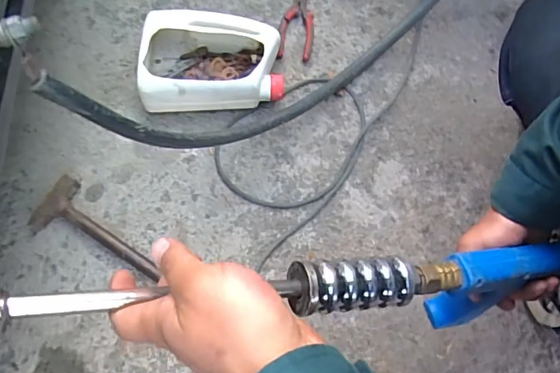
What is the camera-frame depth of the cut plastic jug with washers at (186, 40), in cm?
79.9
